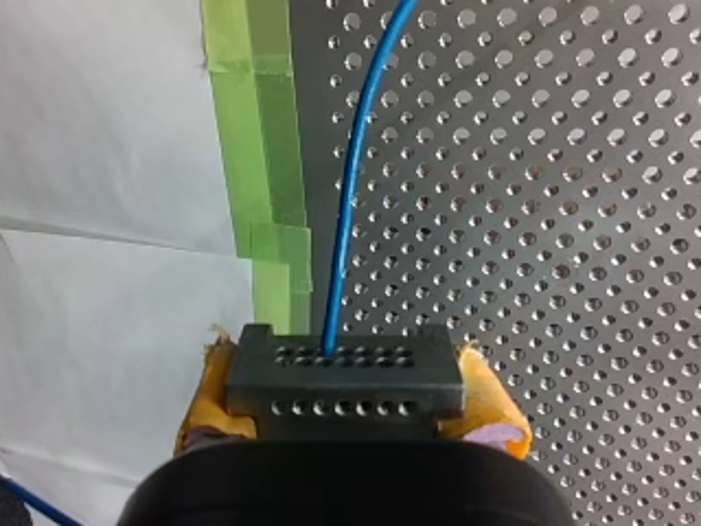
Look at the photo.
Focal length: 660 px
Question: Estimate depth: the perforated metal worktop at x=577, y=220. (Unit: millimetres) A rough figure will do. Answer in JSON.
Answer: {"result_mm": 376}

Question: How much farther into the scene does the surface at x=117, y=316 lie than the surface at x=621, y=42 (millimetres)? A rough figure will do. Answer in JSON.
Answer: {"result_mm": 156}

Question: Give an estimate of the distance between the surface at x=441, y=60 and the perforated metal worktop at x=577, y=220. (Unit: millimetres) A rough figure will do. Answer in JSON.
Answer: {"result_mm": 117}

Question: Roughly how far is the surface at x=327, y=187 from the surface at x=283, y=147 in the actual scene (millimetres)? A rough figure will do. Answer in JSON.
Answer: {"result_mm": 35}

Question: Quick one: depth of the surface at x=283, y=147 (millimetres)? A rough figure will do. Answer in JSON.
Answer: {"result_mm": 394}

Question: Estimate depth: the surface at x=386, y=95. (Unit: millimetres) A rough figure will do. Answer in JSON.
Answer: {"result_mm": 371}

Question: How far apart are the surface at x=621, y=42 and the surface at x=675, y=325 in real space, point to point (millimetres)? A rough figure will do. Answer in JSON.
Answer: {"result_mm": 168}

